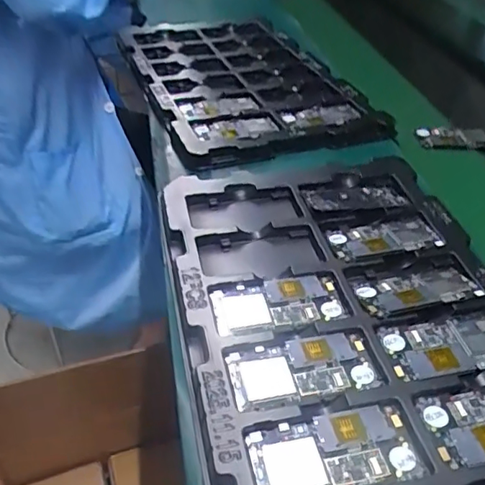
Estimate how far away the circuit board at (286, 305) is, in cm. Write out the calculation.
Edge pixels: (212, 311), (341, 294)
True size ≈ 12.7 cm
Size in the image = √((341 − 212)² + (311 − 294)²) = 130 px
Focal length ≈ 540 px
Distance = focal length × true size ÷ size in the image = 540 × 12.7 ÷ 130 = 52.8 cm
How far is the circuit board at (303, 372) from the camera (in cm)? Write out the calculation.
Edge pixels: (230, 382), (371, 357)
True size ≈ 12.6 cm
Size in the image = √((371 − 230)² + (382 − 357)²) = 143 px
Distance = focal length × true size ÷ size in the image = 540 × 12.6 ÷ 143 = 47.6 cm
